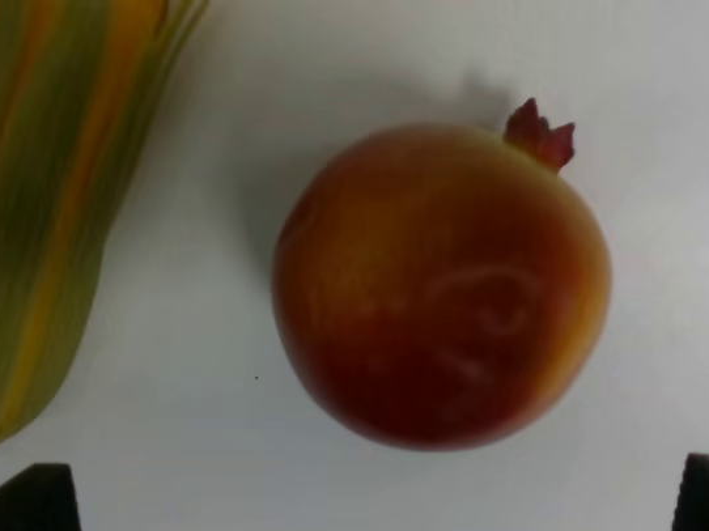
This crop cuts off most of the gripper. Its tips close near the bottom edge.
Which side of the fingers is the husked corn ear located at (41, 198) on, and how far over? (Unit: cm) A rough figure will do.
8 centimeters left.
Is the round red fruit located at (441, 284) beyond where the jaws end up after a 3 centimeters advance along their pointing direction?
Yes.
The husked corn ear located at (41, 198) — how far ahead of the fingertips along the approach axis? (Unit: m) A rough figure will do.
Around 0.09 meters.
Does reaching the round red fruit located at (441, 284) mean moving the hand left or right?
Right.
